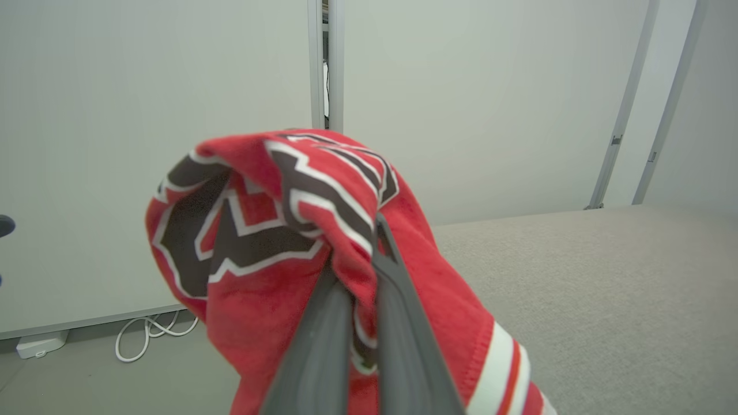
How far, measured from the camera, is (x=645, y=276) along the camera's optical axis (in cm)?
39.5

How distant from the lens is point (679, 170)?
95.1 centimetres

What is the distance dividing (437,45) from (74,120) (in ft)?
2.707

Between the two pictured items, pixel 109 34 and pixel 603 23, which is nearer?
pixel 109 34

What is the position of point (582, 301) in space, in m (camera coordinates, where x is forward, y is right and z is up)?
(0.347, 0.273, -0.121)

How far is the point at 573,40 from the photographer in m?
0.844

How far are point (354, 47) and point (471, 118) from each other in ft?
1.298

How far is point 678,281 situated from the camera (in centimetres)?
38.3

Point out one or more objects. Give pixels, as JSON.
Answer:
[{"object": "garment", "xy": [259, 242]}]

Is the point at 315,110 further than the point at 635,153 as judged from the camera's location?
No

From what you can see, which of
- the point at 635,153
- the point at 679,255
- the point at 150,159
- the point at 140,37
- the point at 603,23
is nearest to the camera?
the point at 679,255

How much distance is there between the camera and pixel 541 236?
20.14 inches

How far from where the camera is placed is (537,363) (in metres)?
0.269

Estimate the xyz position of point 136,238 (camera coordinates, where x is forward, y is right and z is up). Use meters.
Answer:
(0.651, -0.542, -0.076)

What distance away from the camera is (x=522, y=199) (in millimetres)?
1031

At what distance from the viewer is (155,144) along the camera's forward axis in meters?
0.597

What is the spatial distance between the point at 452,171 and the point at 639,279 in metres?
0.553

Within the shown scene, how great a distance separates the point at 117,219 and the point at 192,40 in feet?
1.401
